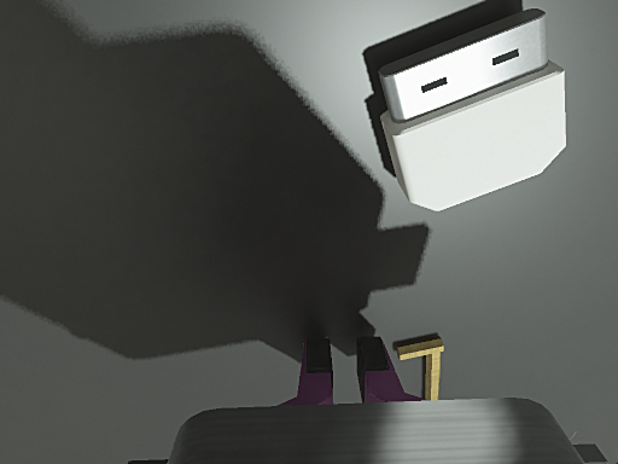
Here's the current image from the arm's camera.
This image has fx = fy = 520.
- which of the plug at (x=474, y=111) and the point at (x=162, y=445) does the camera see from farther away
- the point at (x=162, y=445)
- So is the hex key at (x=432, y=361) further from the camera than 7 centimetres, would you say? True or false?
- true
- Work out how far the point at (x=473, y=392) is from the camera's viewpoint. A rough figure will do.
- 19 centimetres
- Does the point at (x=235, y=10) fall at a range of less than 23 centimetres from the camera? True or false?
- true
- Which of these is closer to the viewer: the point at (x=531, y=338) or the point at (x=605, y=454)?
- the point at (x=531, y=338)
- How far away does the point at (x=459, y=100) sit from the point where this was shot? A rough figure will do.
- 11 centimetres
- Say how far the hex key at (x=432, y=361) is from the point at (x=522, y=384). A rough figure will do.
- 5 centimetres
